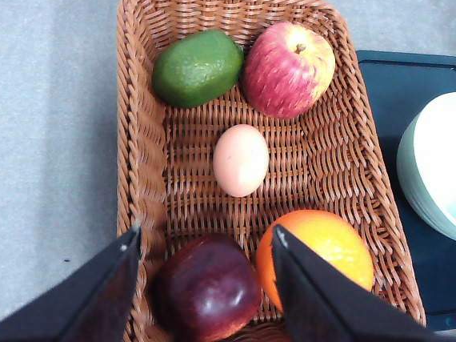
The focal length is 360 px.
Query: Does the egg stay within the width that fits between gripper fingers opened to 3 cm?
Result: no
Query: Is the green fruit seen at <197, 69> broader than 7 cm?
Result: no
Query: Toward the egg: must the dark tray seen at <403, 82> shift left or right in the frame?
Result: left
